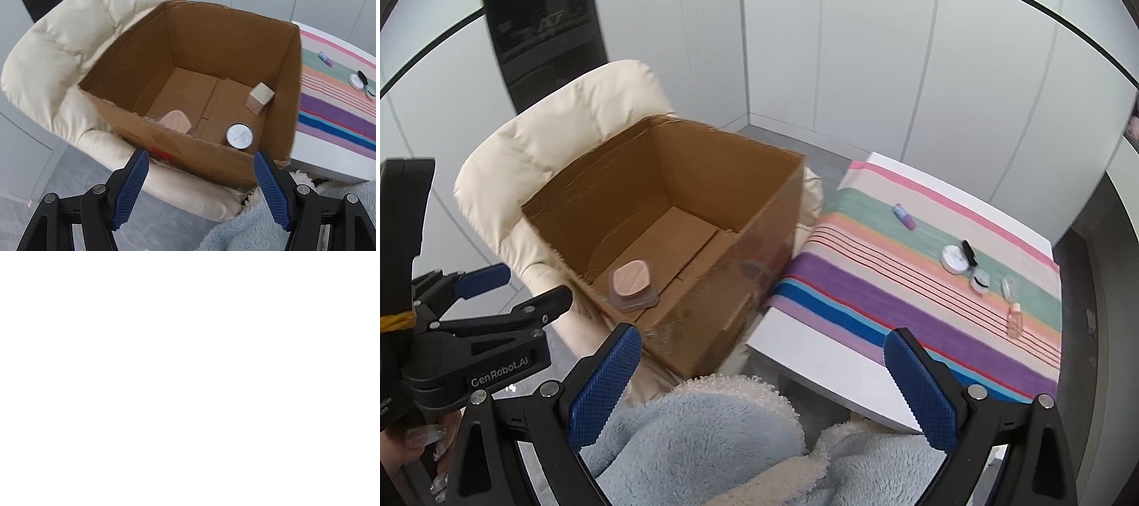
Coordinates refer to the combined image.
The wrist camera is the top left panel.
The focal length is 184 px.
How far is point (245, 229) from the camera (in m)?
0.209
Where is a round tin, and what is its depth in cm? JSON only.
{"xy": [240, 136], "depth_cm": 33.9}
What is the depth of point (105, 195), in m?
0.068
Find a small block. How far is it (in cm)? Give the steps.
Position in the image: (259, 97)
Edge pixels: (249, 109), (268, 87)
Size in pixels = √((268 − 249)² + (109 − 87)²) = 29 px
True size ≈ 6.9 cm
Distance = focal length × true size / size in pixels = 184 × 6.9 / 29 = 43.8 cm
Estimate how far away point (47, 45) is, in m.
0.279
